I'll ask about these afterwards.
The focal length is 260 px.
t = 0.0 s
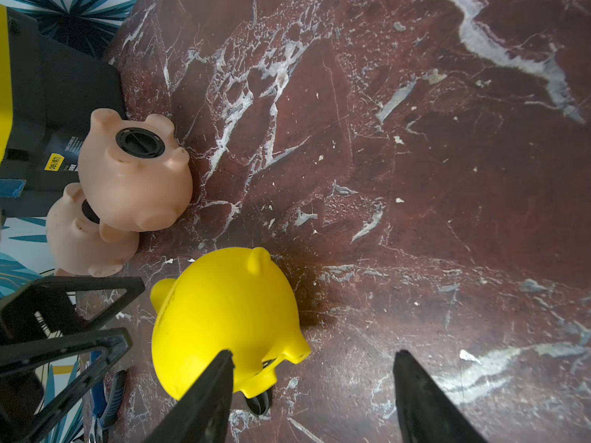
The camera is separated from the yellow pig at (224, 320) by 6.7 inches.
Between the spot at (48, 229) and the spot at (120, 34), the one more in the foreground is the spot at (48, 229).
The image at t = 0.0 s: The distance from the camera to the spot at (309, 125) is 9.0 inches.
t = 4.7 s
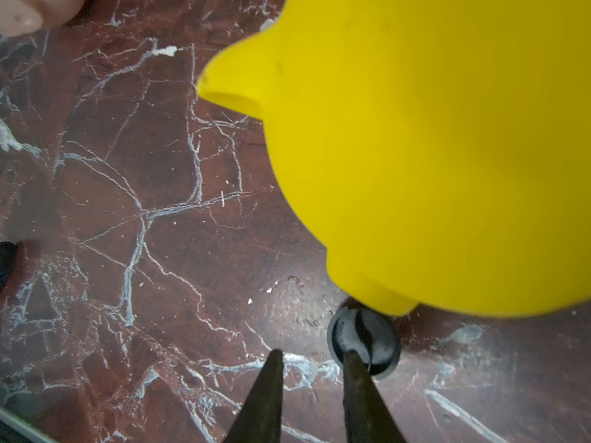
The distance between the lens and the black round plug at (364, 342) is 5.2 inches.
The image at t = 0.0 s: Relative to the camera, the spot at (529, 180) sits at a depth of 5.5 inches.
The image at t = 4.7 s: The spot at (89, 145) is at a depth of 8.3 inches.
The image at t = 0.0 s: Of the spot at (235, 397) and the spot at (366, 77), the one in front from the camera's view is the spot at (366, 77).
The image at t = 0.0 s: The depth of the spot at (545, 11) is 5.2 inches.
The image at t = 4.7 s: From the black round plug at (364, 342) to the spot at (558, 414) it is 3.3 inches.
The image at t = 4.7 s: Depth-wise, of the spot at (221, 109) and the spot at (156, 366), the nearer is the spot at (221, 109).
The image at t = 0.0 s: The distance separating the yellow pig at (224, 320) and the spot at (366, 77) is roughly 7.6 inches.
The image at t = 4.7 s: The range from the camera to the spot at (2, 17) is 6.4 inches.
